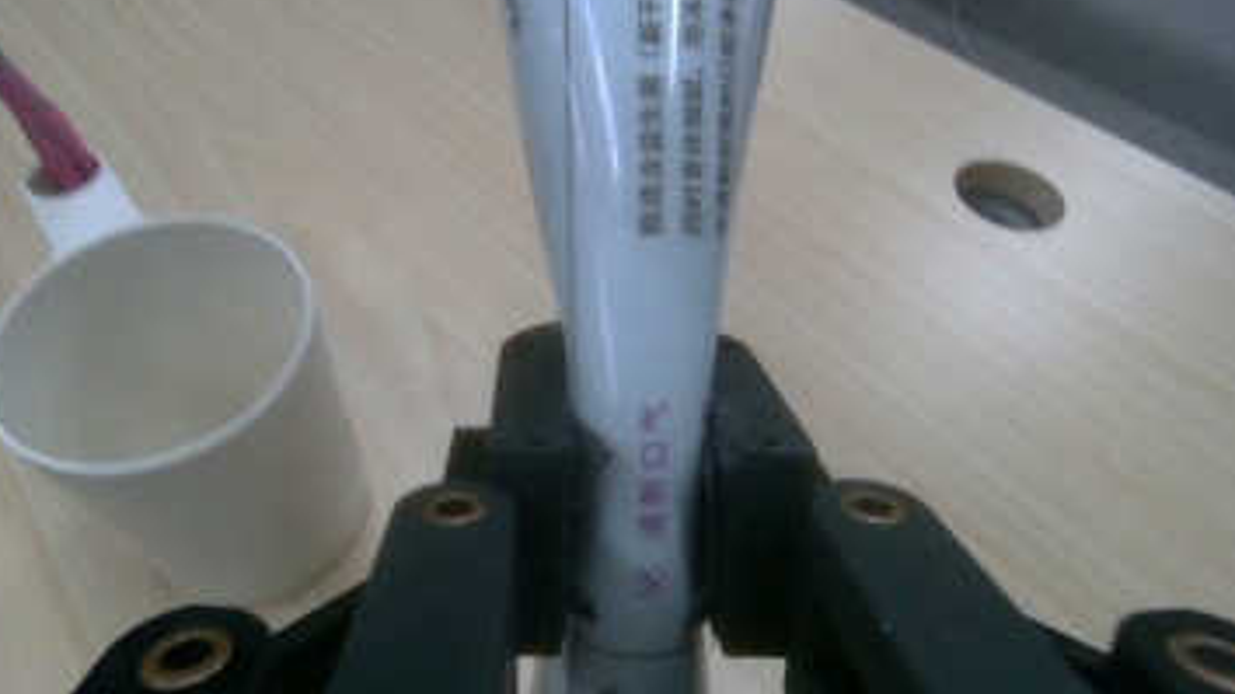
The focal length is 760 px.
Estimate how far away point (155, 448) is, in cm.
23.7
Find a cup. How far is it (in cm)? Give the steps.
Location: (158, 395)
Edges: (46, 265), (361, 519)
Apparent size = √((361 - 46)² + (519 - 265)²) = 405 px
Real size ≈ 11.4 cm
Depth = focal length × real size / apparent size = 760 × 11.4 / 405 = 21.4 cm
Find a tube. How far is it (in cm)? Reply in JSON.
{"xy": [605, 47], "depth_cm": 7.2}
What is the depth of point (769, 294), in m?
0.318
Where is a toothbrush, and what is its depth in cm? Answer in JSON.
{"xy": [50, 137], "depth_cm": 20.4}
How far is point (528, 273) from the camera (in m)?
0.321
